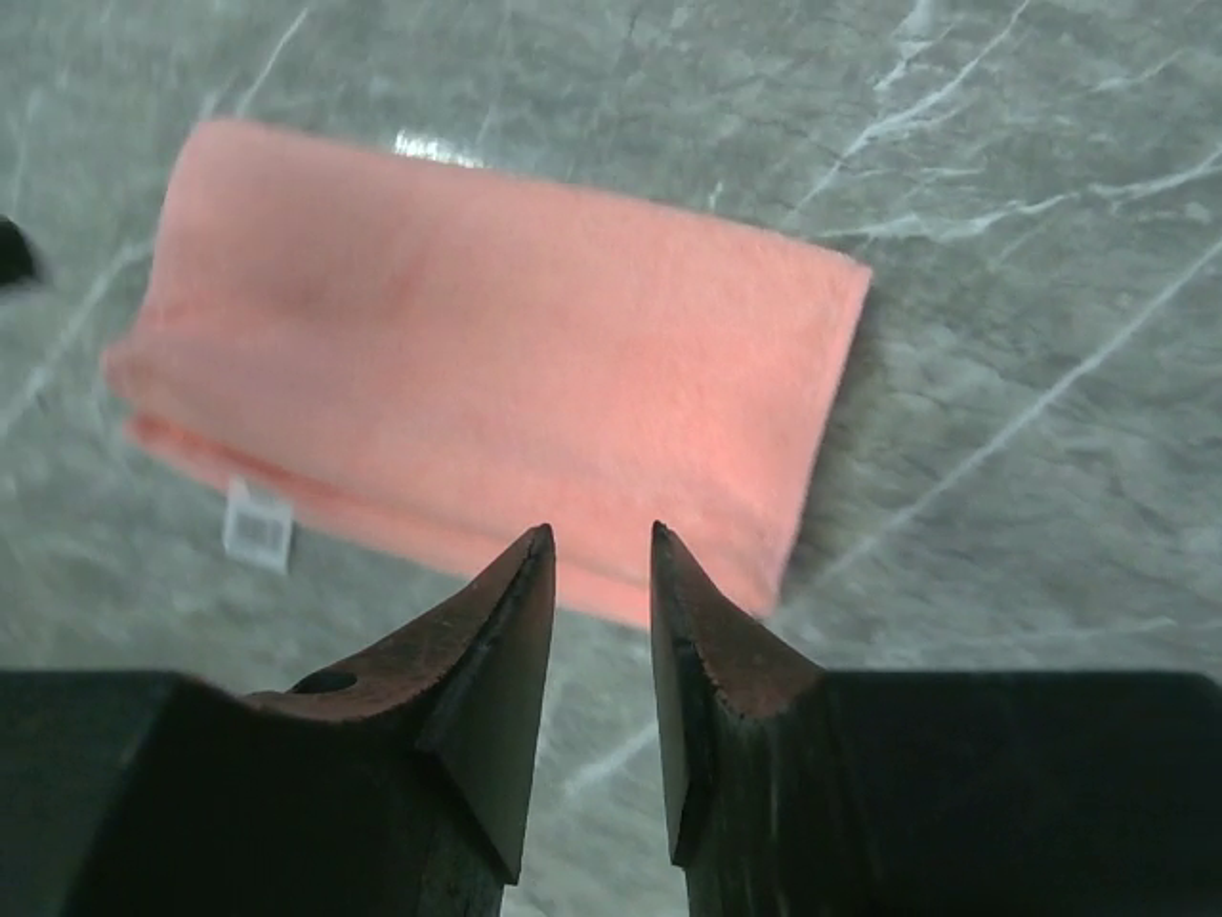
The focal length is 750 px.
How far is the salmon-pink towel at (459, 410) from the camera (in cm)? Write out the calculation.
True size ≈ 14.9 cm
Edges: (417, 559), (527, 179)
Size in the image = √((527 - 417)² + (559 - 179)²) = 396 px
Distance = focal length · true size / size in the image = 750 · 14.9 / 396 = 28.2 cm
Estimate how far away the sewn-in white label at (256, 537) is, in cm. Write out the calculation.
True size ≈ 3.2 cm
Edges: (253, 565), (263, 491)
Size in the image = √((263 - 253)² + (565 - 491)²) = 75 px
Distance = focal length · true size / size in the image = 750 · 3.2 / 75 = 32.0 cm
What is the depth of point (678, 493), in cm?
26.8
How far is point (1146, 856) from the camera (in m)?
0.03
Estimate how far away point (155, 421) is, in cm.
30.8
